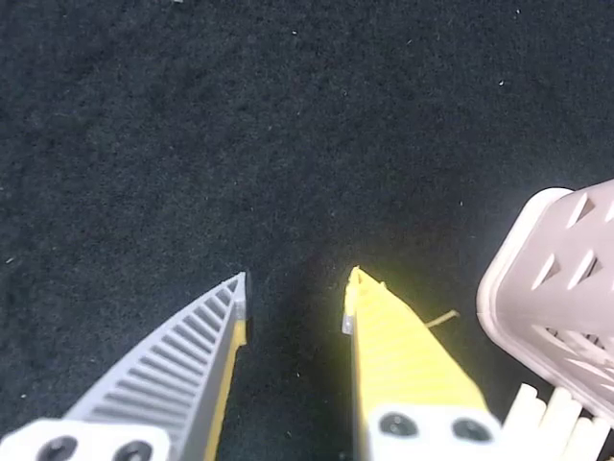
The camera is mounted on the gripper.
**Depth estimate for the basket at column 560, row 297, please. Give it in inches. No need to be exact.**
5 in.

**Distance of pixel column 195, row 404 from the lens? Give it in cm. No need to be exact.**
8 cm.

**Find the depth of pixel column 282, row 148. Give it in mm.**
171 mm.

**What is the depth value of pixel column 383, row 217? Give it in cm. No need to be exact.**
17 cm.

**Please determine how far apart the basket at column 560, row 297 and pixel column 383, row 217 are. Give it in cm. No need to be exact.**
7 cm.

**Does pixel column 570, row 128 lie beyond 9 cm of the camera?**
Yes.

